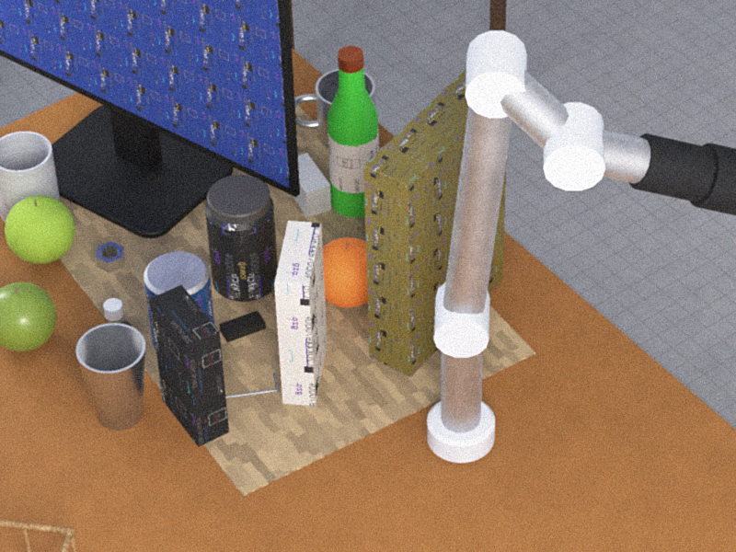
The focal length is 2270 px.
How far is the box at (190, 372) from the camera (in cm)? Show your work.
Physical size ≈ 18.4 cm
Edge pixels: (180, 285), (200, 445)
Size in the image = sqrt((200 - 180)^2 + (445 - 285)^2) = 161 px
Distance from the camera = focal length * physical size / size in the image = 2270 * 18.4 / 161 = 259.4 cm
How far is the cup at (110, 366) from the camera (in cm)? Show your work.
Physical size ≈ 12.0 cm
Edge pixels: (110, 323), (110, 429)
Size in the image = 429 - 323 = 106 px
Distance from the camera = focal length * physical size / size in the image = 2270 * 12.0 / 106 = 257.0 cm
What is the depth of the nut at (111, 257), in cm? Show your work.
Physical size ≈ 3.4 cm
Edge pixels: (96, 257), (124, 257)
Size in the image = 124 - 96 = 28 px
Distance from the camera = focal length * physical size / size in the image = 2270 * 3.4 / 28 = 275.6 cm
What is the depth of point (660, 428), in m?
2.519
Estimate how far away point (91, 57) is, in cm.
273.5
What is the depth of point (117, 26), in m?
2.664
